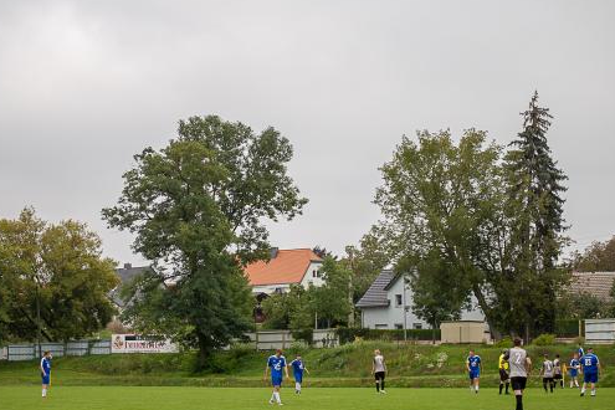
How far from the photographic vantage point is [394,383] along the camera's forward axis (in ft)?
167

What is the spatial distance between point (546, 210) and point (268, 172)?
2344 centimetres

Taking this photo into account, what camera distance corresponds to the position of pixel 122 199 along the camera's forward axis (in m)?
70.3

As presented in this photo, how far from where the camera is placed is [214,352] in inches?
2718

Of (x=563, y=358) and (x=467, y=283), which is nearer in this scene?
(x=563, y=358)

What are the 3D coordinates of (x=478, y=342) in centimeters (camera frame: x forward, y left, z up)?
(6808, -1331, -1066)

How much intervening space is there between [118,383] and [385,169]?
2612 centimetres

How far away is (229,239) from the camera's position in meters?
67.1

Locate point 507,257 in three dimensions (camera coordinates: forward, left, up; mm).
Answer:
(66715, -15191, -4013)

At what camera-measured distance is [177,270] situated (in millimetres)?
68915

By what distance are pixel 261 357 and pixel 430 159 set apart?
20804mm

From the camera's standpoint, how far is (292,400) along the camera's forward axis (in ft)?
113

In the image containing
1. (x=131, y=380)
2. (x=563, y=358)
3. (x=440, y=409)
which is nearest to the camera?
(x=440, y=409)

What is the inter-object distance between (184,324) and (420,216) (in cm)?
2017

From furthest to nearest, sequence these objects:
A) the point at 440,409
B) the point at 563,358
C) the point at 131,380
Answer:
the point at 131,380 → the point at 563,358 → the point at 440,409

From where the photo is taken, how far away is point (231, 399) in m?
36.5

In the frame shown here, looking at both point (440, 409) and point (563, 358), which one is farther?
point (563, 358)

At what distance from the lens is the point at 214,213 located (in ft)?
220

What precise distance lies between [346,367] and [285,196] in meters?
19.2

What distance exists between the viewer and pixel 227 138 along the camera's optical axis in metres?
75.1

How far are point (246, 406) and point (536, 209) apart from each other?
1662 inches

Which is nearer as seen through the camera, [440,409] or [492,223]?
[440,409]

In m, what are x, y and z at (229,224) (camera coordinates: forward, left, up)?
(68.97, 6.17, -1.52)
